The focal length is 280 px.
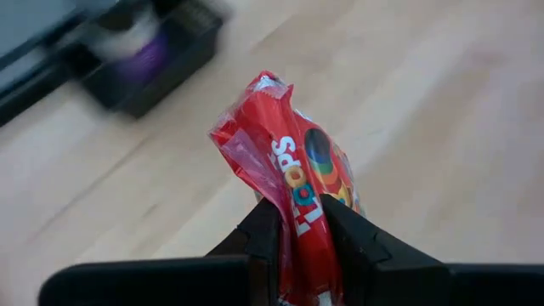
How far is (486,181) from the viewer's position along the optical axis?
277 millimetres

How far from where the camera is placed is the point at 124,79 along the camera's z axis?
241 millimetres

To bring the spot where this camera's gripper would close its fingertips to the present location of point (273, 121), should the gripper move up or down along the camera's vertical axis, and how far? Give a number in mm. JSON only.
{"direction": "up", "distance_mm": 31}

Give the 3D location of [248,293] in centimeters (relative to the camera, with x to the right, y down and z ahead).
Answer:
(-0.3, 1.8, 3.6)

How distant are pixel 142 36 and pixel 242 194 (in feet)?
0.53

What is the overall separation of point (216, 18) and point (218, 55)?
0.04m

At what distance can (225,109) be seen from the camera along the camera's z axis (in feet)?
0.95

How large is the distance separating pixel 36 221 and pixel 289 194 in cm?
27.8

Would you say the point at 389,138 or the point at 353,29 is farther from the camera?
the point at 353,29

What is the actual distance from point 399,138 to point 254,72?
17.1 cm

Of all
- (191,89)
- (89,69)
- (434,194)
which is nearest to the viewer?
(89,69)

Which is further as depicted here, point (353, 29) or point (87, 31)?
point (353, 29)

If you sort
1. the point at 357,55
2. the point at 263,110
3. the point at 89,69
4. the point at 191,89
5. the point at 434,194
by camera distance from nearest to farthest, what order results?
the point at 263,110 → the point at 89,69 → the point at 434,194 → the point at 191,89 → the point at 357,55

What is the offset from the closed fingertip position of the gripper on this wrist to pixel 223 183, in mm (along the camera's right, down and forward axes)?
(-59, 7, 157)

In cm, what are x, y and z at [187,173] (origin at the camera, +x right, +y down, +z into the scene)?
(-8.4, 1.7, 26.7)

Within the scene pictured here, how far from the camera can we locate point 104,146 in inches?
10.72

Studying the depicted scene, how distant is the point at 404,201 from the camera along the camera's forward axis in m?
0.27

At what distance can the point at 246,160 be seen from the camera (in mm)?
96

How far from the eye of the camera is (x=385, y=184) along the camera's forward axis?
0.892ft

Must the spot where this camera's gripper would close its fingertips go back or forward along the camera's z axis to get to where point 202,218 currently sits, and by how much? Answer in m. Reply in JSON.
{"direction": "forward", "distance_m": 0.145}

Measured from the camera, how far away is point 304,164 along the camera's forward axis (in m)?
0.09

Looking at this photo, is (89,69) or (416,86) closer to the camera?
(89,69)

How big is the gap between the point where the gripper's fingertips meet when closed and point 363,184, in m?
0.18

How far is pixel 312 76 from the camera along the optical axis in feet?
1.01

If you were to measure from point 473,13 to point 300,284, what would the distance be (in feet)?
1.39

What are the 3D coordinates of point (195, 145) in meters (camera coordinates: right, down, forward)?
(-0.079, -0.010, 0.277)
